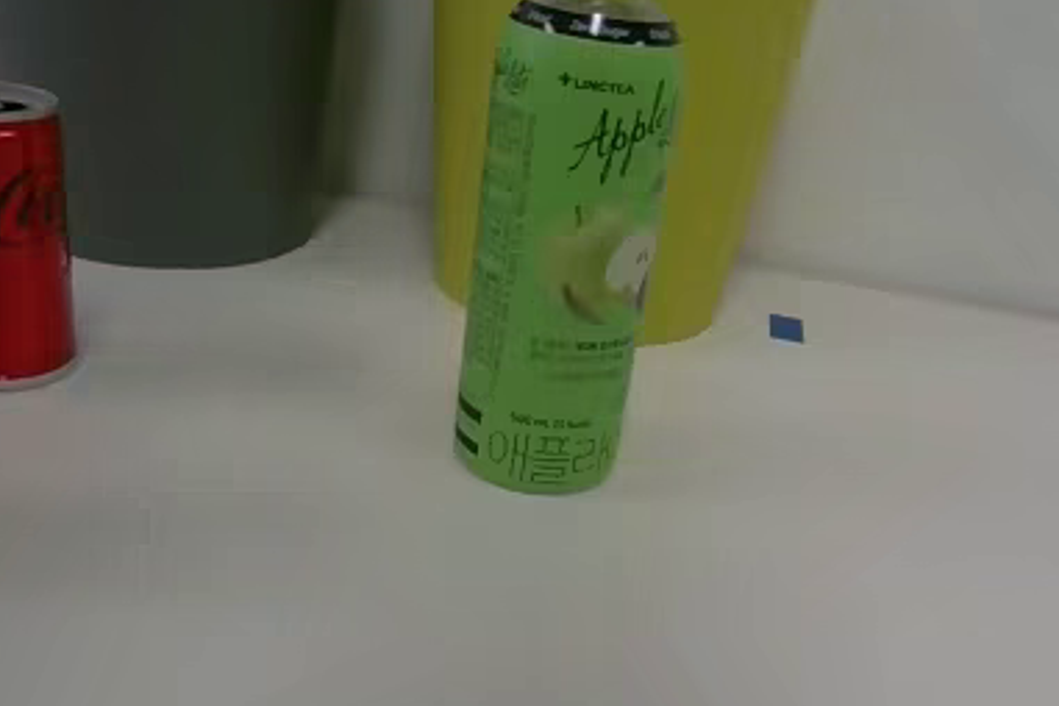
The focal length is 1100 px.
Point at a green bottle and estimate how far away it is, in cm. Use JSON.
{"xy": [585, 90], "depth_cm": 33.5}
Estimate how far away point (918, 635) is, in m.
0.36
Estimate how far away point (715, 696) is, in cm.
32.1
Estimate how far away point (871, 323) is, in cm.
63.7
